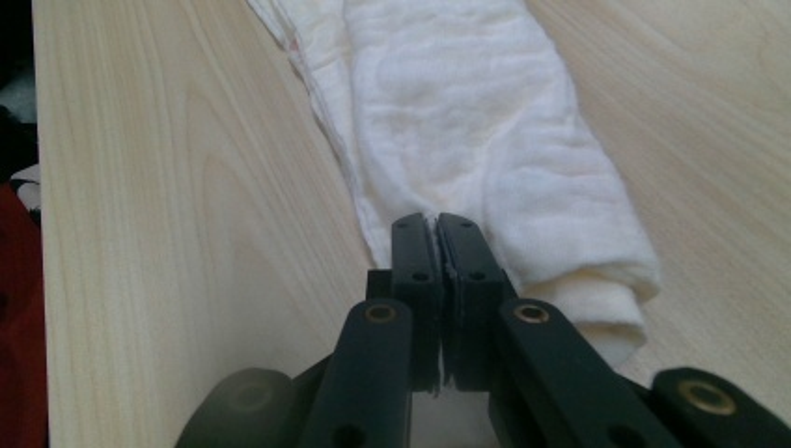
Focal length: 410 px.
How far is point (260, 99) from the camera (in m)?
0.16
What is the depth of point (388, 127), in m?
0.12
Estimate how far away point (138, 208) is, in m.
0.15
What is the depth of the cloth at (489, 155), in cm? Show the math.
Physical size: about 6.7 cm
Edges: (359, 218), (579, 112)
Size in pixels = sqrt((579 - 359)^2 + (218 - 112)^2) = 244 px
Depth = focal length * physical size / size in pixels = 410 * 6.7 / 244 = 11.3 cm
